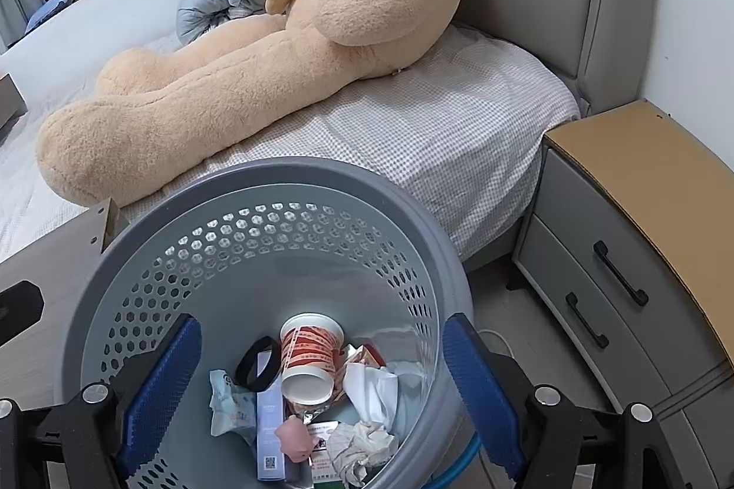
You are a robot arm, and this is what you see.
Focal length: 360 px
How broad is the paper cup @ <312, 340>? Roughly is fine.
5 cm
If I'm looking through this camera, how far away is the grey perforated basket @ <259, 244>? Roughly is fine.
32 cm
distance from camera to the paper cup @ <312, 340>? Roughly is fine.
36 cm
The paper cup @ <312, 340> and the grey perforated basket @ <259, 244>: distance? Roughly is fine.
12 cm
